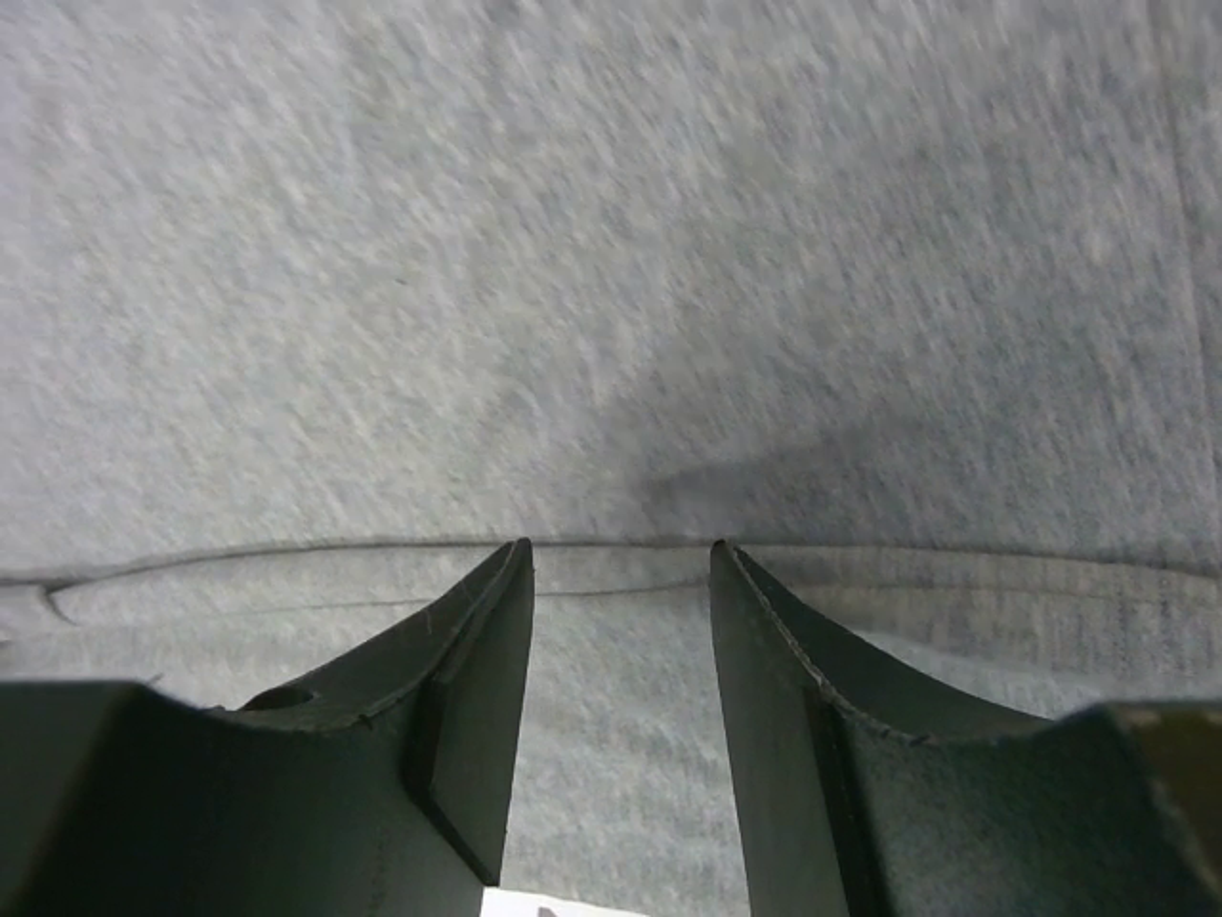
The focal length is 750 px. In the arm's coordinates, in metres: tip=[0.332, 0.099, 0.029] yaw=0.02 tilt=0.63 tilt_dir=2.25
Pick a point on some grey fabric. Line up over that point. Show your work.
Grey fabric: pixel (363, 268)
Where the gripper would land: (652, 525)
Offset right in the picture: about -0.067 m
Offset up in the picture: about 0.051 m
Picture right, in the arm's axes = (cos(yaw), sin(yaw)) = (cos(0.02), sin(0.02)) = (1.000, 0.020)
Picture up, in the arm's axes = (-sin(yaw), cos(yaw)) = (-0.020, 1.000)
Move = offset right * picture right + offset up * picture up = -0.067 * (1.000, 0.020) + 0.051 * (-0.020, 1.000) = (-0.068, 0.050) m
Target = tip + move = (0.332, 0.099) + (-0.068, 0.050) = (0.264, 0.149) m
Distance to move = sqrt((-0.068)^2 + 0.050^2) = 0.084 m
Lined up to begin with (within 0.02 m)? 0.084 >= 0.02, so no
